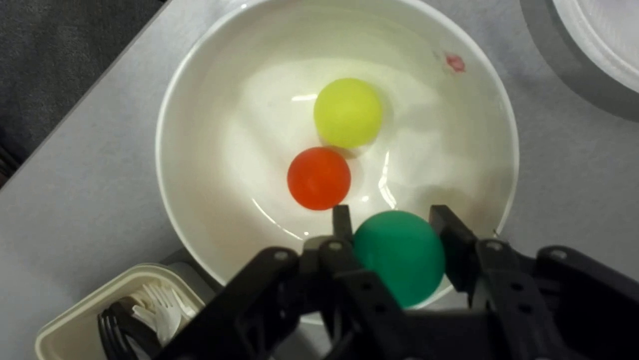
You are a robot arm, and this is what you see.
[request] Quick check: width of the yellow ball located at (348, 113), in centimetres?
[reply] 4.1 centimetres
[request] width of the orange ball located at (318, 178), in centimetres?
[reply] 4.0 centimetres
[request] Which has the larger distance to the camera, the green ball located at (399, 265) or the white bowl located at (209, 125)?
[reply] The white bowl
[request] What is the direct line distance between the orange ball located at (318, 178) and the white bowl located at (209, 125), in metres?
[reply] 0.070 metres
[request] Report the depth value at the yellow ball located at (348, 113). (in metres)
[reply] 0.207 metres
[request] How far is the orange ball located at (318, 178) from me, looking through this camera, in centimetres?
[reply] 22.4 centimetres
